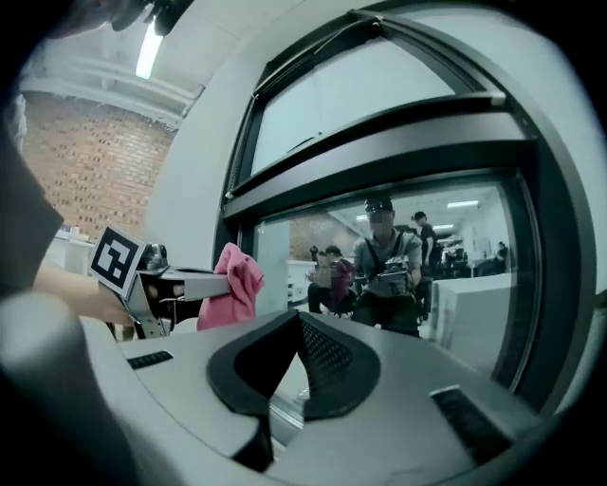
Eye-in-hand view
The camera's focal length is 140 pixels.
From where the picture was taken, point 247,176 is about 23.1 in away.
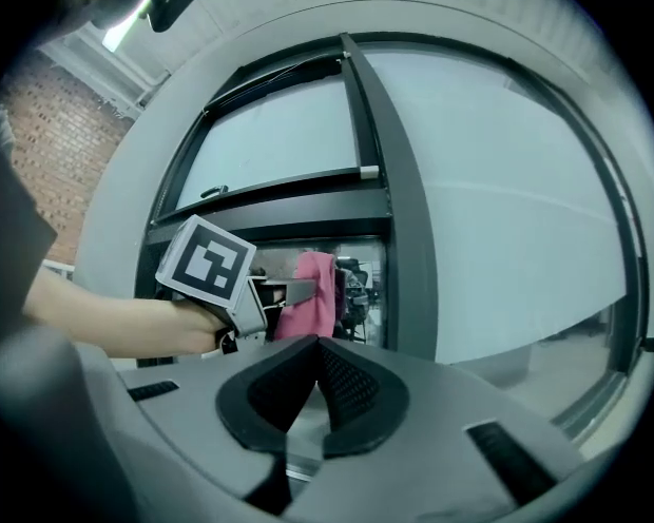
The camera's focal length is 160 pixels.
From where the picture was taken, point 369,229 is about 12.4 in away.
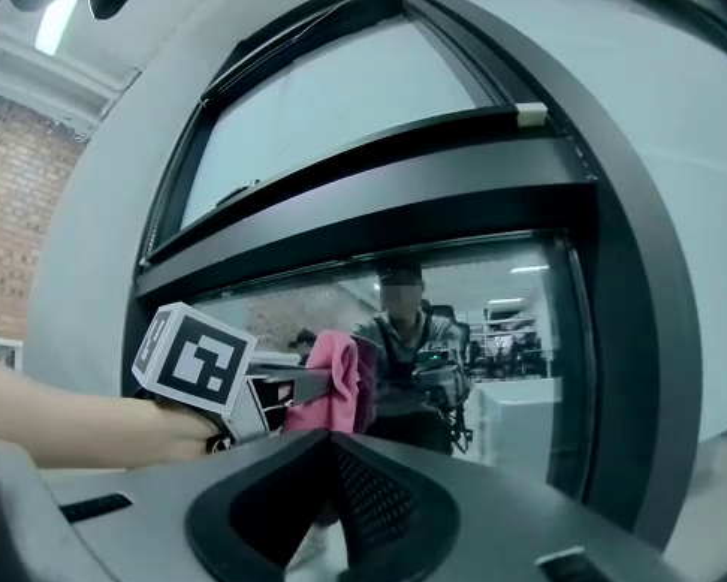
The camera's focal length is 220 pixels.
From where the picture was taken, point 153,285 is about 15.7 in away.
